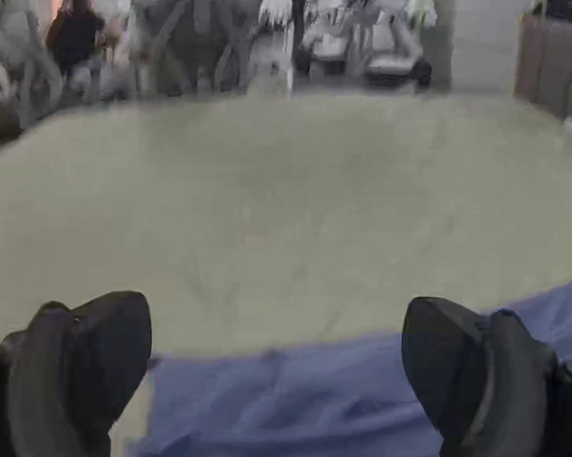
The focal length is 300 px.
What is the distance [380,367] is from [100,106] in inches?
68.23

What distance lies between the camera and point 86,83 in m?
1.227

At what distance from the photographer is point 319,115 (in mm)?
792

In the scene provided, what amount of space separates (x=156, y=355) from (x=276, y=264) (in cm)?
17.1

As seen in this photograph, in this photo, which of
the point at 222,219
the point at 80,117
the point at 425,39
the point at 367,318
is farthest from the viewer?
the point at 425,39

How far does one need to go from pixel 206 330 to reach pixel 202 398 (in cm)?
7.6

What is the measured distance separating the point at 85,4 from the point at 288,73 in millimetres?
2870

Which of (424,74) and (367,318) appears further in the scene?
(424,74)

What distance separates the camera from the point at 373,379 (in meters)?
0.247

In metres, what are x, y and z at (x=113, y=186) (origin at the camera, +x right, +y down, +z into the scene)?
(-0.329, -0.068, 0.518)

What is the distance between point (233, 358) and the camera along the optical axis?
0.876ft

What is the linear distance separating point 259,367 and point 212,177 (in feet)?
1.218

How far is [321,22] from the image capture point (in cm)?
310.5

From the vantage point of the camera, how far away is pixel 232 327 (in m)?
0.299

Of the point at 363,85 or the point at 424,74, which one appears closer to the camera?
the point at 424,74

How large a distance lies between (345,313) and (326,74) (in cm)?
371.9

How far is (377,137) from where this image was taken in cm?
66.4

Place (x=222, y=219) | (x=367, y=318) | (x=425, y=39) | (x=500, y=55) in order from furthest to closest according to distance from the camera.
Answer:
(x=425, y=39), (x=500, y=55), (x=222, y=219), (x=367, y=318)

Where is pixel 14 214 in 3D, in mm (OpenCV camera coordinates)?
(-525, 4, 438)

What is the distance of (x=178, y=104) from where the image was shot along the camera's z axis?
0.962m

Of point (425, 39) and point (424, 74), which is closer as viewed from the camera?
point (424, 74)

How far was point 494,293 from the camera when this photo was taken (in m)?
0.306

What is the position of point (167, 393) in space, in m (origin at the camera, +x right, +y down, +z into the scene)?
(-0.099, 0.149, 0.233)
